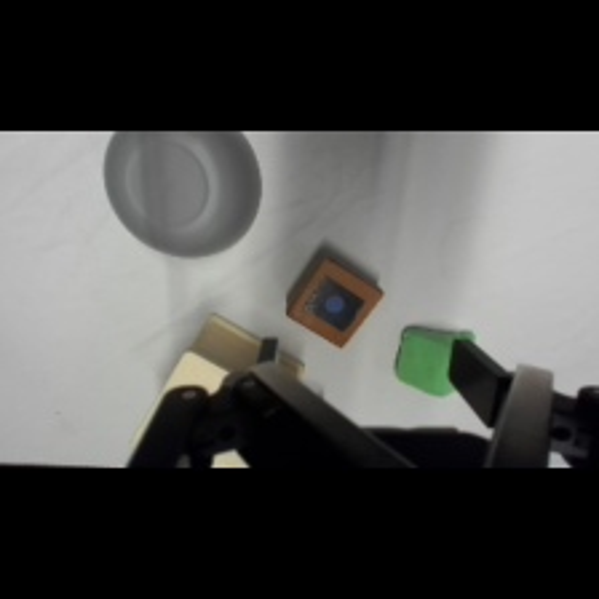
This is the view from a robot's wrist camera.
Operator: Depth reading at the wood-framed block in centimeters? Leave out the unit.
Robot: 39.8
Operator: Give your best guess for how wide the wood-framed block is. Answer in centimeters. Leave out the unit.
Robot: 8.8
